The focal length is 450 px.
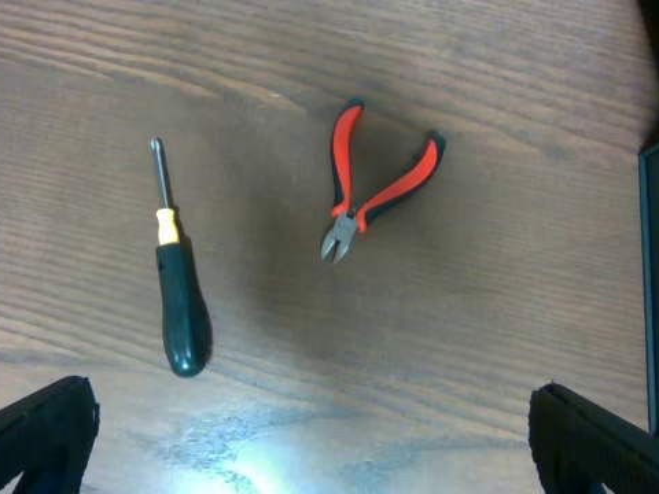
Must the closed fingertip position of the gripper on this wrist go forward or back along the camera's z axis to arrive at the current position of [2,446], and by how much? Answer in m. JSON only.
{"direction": "back", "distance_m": 0.029}

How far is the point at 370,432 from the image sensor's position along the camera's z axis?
257 mm

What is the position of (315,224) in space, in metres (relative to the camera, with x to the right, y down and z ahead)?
(-0.009, -0.014, 0.283)

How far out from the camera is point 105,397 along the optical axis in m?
0.254

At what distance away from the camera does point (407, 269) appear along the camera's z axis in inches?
11.01

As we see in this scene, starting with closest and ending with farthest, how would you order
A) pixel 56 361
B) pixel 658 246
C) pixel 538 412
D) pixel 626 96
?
pixel 538 412 → pixel 56 361 → pixel 658 246 → pixel 626 96

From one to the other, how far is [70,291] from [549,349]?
0.963 ft

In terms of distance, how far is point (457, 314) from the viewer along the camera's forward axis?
27.5cm

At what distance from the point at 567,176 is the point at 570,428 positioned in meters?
0.258

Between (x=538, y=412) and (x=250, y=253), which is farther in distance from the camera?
(x=250, y=253)

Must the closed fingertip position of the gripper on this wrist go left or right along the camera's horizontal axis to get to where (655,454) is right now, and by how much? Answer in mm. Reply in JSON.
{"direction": "right", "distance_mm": 52}

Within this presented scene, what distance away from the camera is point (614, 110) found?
12.32 inches

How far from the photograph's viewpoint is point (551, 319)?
277mm

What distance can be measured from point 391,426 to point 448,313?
7.4cm

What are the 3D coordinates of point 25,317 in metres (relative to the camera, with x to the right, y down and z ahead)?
(-0.184, 0.043, 0.261)

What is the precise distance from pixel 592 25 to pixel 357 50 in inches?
6.85

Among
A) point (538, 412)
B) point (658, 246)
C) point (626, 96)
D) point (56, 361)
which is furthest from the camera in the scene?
point (626, 96)

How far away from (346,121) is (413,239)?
87 mm

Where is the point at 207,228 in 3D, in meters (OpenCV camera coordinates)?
(-0.077, -0.012, 0.279)

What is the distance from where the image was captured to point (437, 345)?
27.0 cm

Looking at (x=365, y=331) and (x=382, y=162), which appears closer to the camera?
(x=365, y=331)

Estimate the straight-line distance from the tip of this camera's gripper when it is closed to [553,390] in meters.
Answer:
0.050

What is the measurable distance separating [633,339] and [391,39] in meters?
0.252

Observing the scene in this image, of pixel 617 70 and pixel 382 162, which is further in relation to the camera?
pixel 617 70

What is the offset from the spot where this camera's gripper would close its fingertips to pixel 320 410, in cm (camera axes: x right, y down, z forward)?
(-0.1, 6.1, 16.3)

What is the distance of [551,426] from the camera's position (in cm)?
8.9

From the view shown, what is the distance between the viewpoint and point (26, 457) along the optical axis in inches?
2.84
